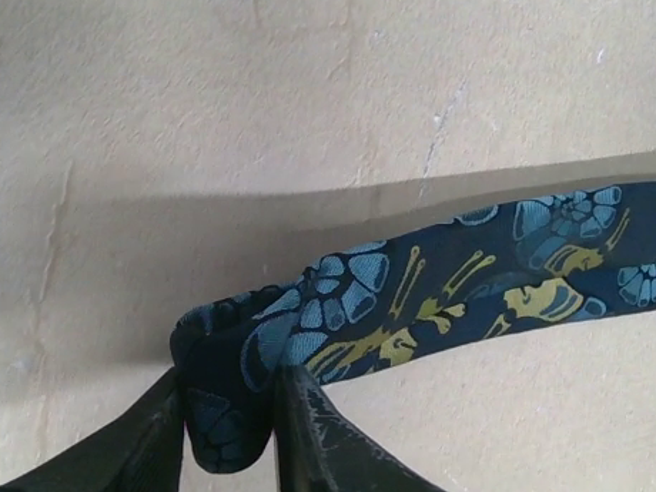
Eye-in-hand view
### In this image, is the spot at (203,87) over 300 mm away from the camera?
no

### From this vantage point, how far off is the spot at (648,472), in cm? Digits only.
28.0

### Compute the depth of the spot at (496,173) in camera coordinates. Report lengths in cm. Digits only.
20.2

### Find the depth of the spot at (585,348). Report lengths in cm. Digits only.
24.1

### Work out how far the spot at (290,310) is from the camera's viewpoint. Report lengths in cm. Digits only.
14.4

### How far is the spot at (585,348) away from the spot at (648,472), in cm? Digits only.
8.5

